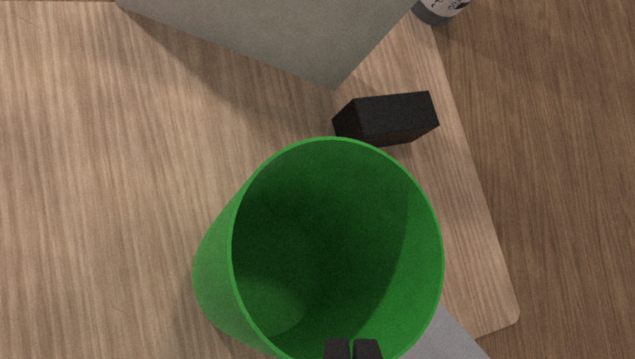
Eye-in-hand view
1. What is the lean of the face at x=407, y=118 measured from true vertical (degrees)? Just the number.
90
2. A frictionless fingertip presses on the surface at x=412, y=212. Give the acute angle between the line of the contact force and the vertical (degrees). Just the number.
90
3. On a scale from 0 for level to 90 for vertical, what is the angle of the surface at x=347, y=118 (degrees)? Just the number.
90
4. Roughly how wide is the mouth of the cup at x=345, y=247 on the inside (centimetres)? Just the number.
9
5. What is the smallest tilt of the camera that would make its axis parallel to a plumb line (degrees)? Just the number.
26
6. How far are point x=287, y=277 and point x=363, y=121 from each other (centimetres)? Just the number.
12
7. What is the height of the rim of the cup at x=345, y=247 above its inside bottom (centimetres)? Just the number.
13
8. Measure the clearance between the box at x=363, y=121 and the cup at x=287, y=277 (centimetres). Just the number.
6
